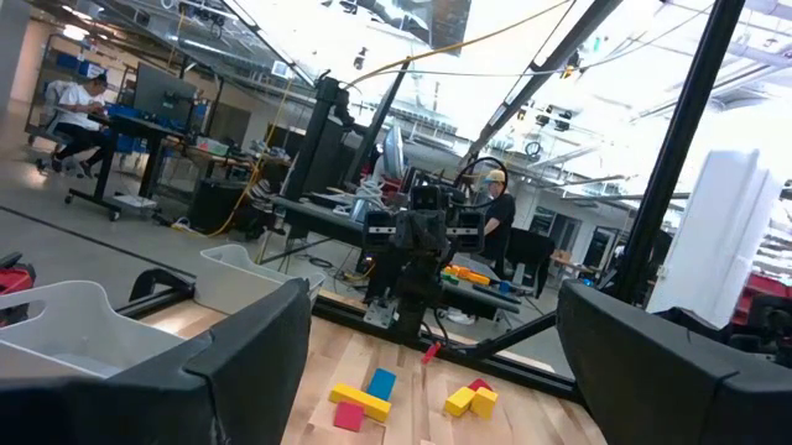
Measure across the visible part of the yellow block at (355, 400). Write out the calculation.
Actual span ~ 7.4 cm
Edge pixels: (331, 390), (387, 413)
Span in the image = sqrt((387 - 331)**2 + (413 - 390)**2) = 61 px
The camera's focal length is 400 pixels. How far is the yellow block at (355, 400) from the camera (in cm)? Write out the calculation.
Distance = focal length * actual span / span in the image = 400 * 7.4 / 61 = 48.5 cm
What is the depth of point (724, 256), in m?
2.887
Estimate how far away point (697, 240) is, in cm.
303.4
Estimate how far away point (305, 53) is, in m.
4.307
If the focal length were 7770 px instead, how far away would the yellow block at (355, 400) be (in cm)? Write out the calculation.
Distance = focal length * actual span / span in the image = 7770 * 7.4 / 61 = 942.6 cm
